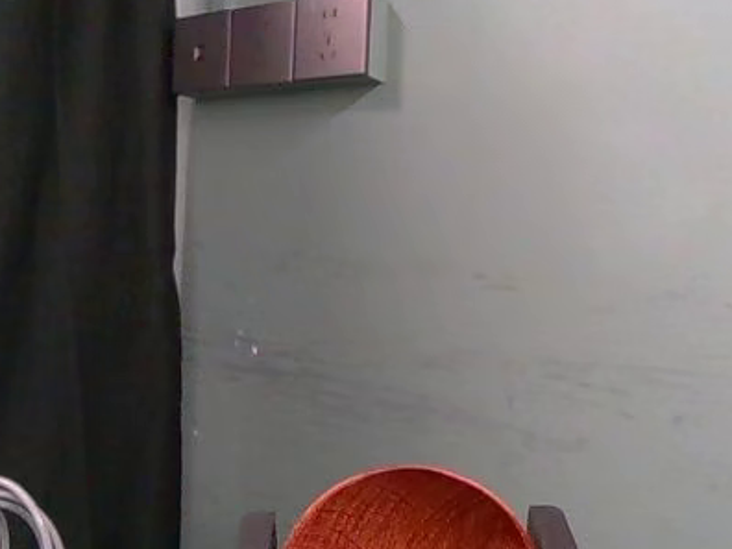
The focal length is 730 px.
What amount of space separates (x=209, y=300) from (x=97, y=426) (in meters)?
0.195

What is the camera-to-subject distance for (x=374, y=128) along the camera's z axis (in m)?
0.744

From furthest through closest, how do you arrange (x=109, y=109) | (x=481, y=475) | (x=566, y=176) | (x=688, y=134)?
1. (x=109, y=109)
2. (x=481, y=475)
3. (x=566, y=176)
4. (x=688, y=134)

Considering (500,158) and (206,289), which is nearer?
(500,158)

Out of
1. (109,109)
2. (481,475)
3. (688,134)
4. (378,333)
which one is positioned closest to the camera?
(688,134)

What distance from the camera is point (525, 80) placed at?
66.2 centimetres

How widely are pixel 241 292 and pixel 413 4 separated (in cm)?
36.8

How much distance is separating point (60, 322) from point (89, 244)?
0.304 ft

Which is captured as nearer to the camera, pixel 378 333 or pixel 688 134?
pixel 688 134

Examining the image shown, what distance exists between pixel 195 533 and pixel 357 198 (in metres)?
0.463

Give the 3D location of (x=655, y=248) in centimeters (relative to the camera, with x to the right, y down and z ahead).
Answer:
(24.2, -2.2, 61.2)

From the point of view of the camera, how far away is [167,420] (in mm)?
854

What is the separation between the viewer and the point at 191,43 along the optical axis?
813 millimetres

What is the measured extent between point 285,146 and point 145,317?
25.9 cm

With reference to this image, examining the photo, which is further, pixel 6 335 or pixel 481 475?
pixel 6 335

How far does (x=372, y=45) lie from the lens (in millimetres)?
707

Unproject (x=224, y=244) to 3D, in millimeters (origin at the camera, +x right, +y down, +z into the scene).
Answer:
(-166, -35, 854)

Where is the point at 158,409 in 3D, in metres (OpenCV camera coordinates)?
(-0.244, 0.159, 0.850)

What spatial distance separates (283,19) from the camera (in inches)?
29.25

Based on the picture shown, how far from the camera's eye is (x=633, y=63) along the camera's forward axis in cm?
61.5

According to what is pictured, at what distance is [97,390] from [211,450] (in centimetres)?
15.1

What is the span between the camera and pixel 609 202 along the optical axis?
0.629 meters

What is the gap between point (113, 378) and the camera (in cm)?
83.8
